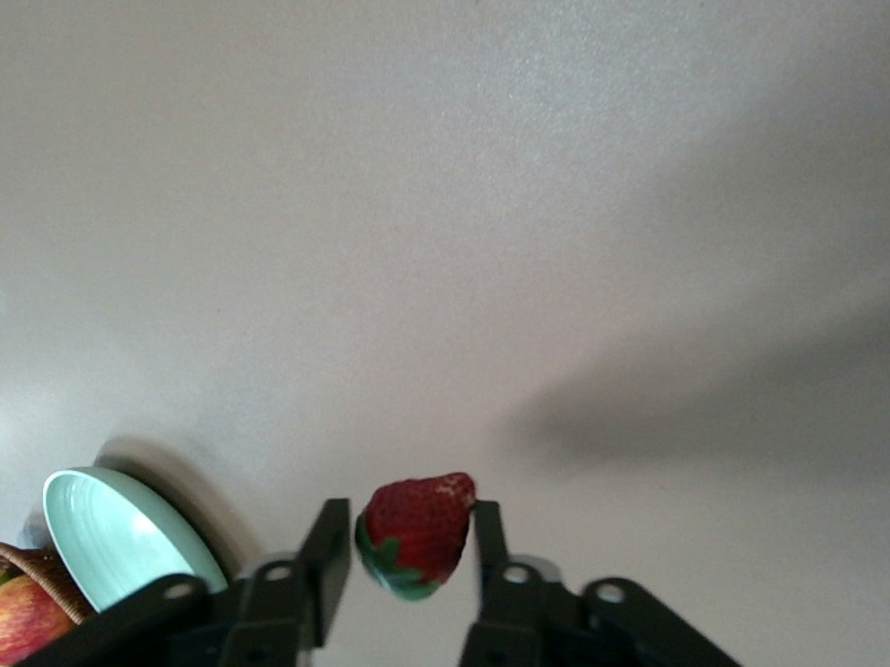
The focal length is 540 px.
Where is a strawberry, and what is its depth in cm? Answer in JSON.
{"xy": [412, 527], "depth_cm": 14.2}
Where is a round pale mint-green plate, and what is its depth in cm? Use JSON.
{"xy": [121, 538], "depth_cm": 37.7}
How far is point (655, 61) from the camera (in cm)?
14.7
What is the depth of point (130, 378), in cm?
33.2
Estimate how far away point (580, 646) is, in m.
0.103
